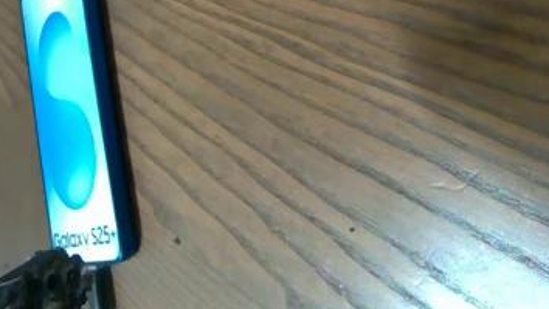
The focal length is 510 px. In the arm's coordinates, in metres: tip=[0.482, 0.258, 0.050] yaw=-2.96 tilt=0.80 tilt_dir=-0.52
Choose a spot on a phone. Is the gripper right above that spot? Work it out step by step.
Phone: pixel (64, 19)
Where the gripper would land: (438, 227)
Gap right in the image ≈ -0.196 m
Gap up in the image ≈ 0.080 m
Image right, in the arm's axes = (cos(yaw), sin(yaw)) = (cos(-2.96), sin(-2.96)) = (-0.984, -0.181)
Image up, in the arm's axes = (-sin(yaw), cos(yaw)) = (0.181, -0.984)
Move = gap right · image right + gap up · image up = -0.196 · (-0.984, -0.181) + 0.080 · (0.181, -0.984) = (0.207, -0.043) m
Target = tip + move = (0.482, 0.258) + (0.207, -0.043) = (0.689, 0.215) m
Distance to move = √(0.207² + (-0.043)²) = 0.211 m
Lined up (within 0.02 m)? 0.211 ≥ 0.02, so no
